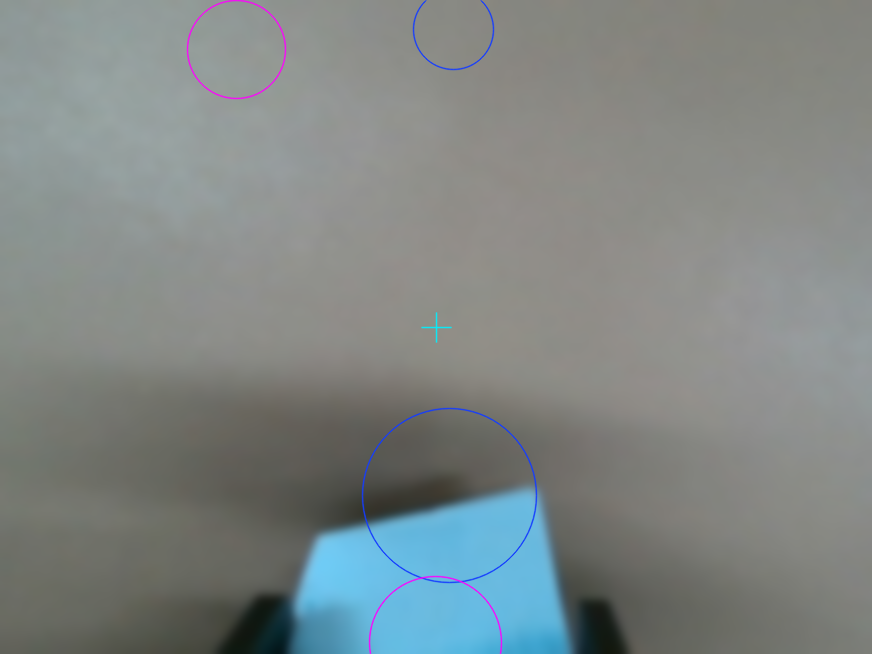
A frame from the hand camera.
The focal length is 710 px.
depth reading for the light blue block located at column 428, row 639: 6 inches
